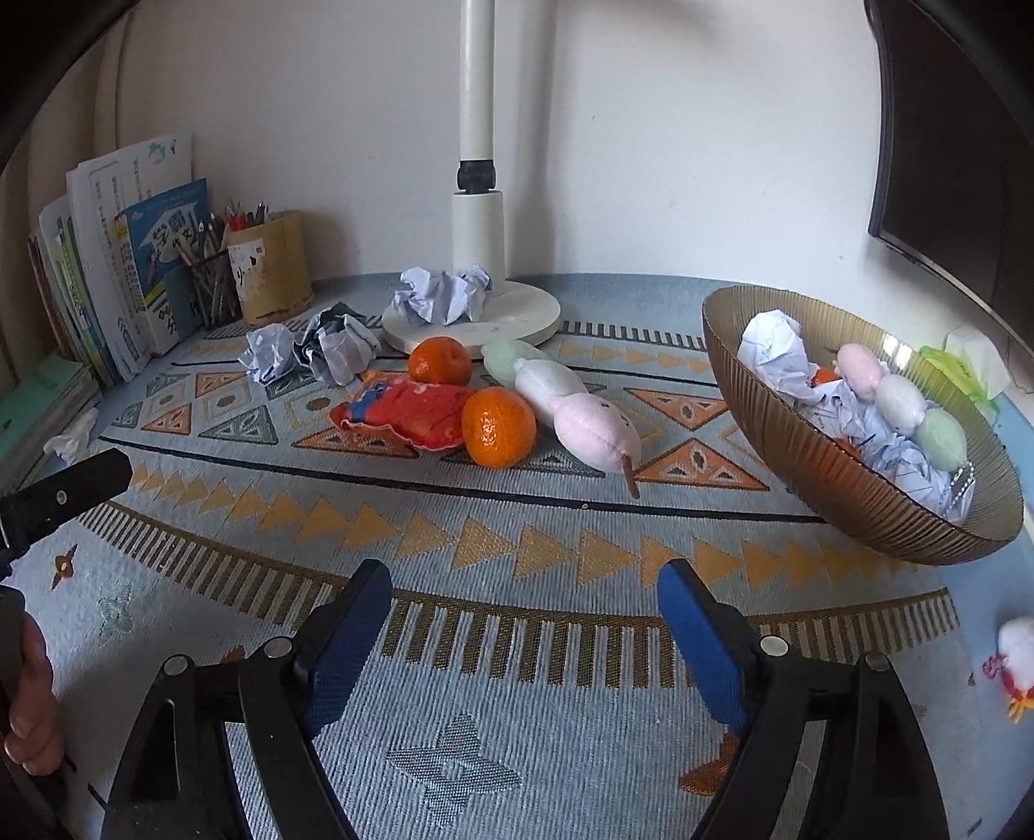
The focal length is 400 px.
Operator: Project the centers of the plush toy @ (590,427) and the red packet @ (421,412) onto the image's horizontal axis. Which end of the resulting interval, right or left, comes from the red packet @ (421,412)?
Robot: Left.
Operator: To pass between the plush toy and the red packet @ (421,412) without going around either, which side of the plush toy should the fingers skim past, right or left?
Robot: Left.
